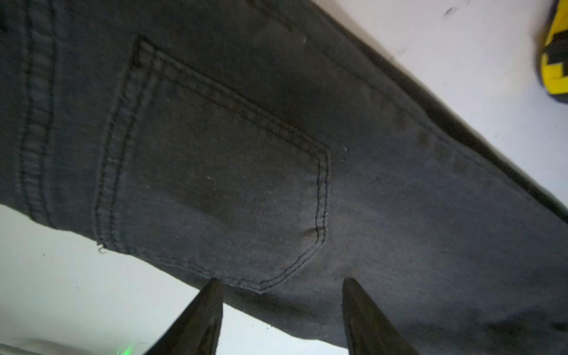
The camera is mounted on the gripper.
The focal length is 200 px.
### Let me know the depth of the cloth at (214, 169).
11.6 cm

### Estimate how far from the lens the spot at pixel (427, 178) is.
13.8 cm

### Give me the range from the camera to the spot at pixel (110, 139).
9.3 cm

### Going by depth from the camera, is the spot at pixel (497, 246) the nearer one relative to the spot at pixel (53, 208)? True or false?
false

